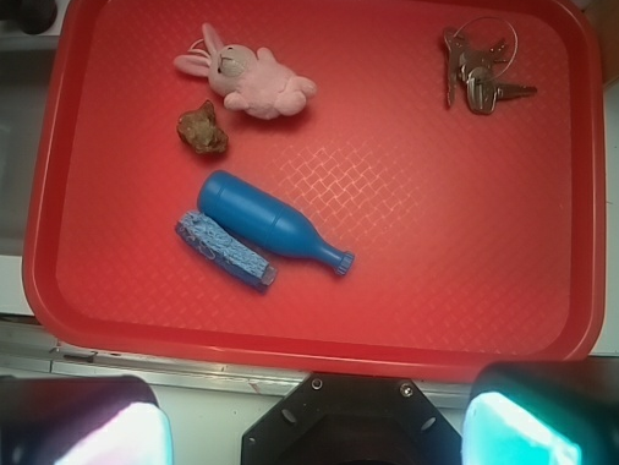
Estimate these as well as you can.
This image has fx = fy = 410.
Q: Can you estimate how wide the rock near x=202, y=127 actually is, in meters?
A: Approximately 0.028 meters
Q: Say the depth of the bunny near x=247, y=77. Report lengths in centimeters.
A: Approximately 27.1 centimeters
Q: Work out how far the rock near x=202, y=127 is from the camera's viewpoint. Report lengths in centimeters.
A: Approximately 27.3 centimeters
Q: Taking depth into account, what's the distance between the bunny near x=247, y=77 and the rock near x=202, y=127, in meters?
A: Approximately 0.046 meters
